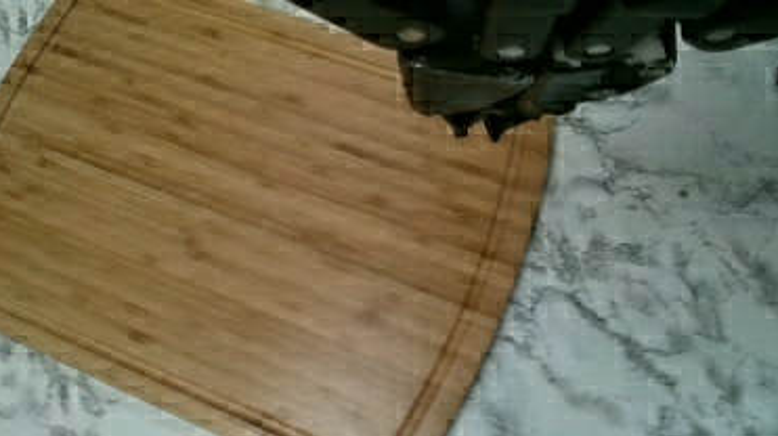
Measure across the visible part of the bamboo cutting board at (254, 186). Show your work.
True size ~ 29.1 cm
Opposite edges: (156, 403), (326, 31)
Size in pixels = sqrt((326 - 156)**2 + (403 - 31)**2) = 409 px
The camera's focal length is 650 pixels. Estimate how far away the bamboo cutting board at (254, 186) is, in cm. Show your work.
Distance from the camera = focal length * true size / size in pixels = 650 * 29.1 / 409 = 46.2 cm
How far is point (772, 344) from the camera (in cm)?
41.0
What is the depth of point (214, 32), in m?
0.495
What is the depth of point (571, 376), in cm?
42.1
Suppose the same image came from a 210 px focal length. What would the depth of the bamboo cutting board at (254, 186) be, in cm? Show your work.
Distance from the camera = focal length * true size / size in pixels = 210 * 29.1 / 409 = 14.9 cm
